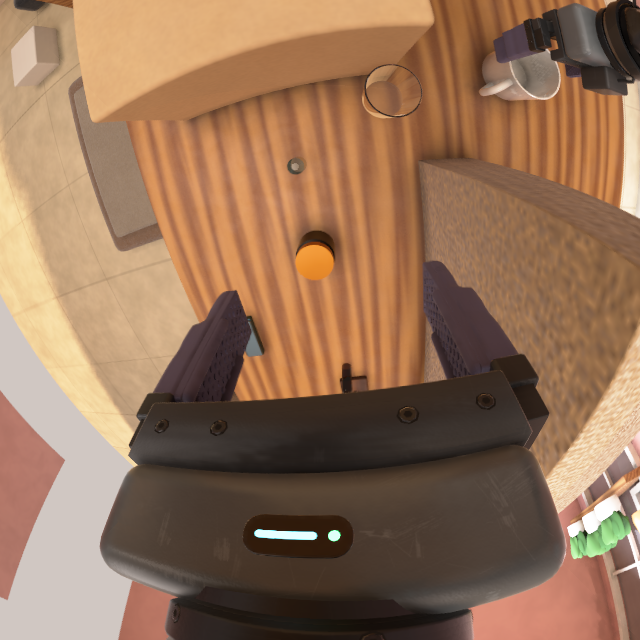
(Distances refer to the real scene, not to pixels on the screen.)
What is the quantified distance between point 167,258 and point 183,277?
0.986 metres

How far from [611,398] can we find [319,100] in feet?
1.514

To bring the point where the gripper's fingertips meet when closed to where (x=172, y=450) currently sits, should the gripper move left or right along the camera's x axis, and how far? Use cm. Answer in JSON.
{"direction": "left", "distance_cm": 4.1}

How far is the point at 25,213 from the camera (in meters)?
1.147

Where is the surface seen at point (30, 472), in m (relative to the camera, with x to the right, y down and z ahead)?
(-4.430, 2.334, 2.589)

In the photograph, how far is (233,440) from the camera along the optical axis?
0.201 feet

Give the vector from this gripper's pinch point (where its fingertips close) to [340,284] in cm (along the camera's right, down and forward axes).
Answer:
(3.0, -5.1, 36.8)

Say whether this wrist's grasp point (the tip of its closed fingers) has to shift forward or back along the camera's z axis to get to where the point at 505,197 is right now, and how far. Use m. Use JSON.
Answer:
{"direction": "forward", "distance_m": 0.027}

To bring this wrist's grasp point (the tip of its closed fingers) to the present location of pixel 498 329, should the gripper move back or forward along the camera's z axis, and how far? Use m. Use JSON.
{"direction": "back", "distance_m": 0.066}

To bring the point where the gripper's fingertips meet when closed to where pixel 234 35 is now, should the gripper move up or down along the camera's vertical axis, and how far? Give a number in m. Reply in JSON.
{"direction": "up", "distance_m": 0.210}

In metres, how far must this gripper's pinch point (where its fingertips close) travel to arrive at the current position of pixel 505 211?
0.155

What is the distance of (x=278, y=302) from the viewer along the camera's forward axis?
54.7 cm

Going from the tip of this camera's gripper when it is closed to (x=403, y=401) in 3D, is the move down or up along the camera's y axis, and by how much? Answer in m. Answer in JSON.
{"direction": "down", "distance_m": 0.029}

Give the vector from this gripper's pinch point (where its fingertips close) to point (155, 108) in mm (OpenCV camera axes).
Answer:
(-184, -219, 80)

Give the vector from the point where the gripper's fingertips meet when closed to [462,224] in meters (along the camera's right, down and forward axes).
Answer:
(0.146, -0.091, 0.129)

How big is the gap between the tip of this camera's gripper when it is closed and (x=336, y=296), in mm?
384

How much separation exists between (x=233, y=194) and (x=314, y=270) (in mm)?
182

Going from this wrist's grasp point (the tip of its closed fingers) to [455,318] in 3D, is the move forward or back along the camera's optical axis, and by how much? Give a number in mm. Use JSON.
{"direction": "back", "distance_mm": 55}

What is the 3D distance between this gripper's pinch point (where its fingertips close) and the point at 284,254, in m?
0.360

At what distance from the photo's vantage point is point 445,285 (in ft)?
0.382
